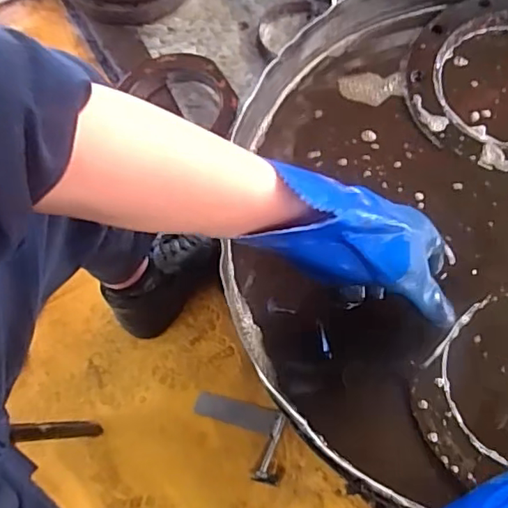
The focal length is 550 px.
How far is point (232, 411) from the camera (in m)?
0.828
